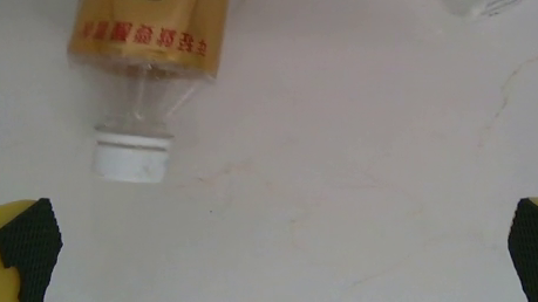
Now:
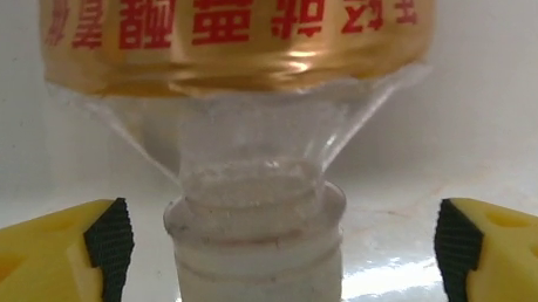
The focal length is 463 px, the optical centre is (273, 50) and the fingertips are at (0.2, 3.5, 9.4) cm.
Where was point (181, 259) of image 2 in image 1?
[97, 139]
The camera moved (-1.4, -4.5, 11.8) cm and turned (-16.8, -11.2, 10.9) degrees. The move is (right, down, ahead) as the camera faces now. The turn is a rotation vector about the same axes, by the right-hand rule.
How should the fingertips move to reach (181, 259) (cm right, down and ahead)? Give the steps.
Same point in image 1: (97, 139)
Lens distortion: small
Without the rotation = (97, 139) rotated by (16.8, 11.2, -10.9) degrees = (203, 23)
Shift in y = 23 - 259 = -236 px
Pixels from centre = 23 - 50 = -27 px
Depth = (focal length × move down - pixels from centre × move ahead) / shift = (463 × (-4.5) - (-27) × 11.8) / (-236) = (-2083.5 - (-318.6)) / (-236) = -1764.9 / (-236) = 7.5 cm
Right of the camera = (x - centre x) × depth / focal length = (181 - 273) × 7.5 / 463 = -1.5 cm
Down from the camera = (y - centre y) × depth / focal length = (259 - 50) × 7.5 / 463 = 3.4 cm
Offset = (right, down, depth) - fingertips = (-1.5, 3.4, 7.5) - (0.2, 3.5, 9.4) = (-1.7, -0.1, -1.9) cm
Is that point where the fingertips would close? yes
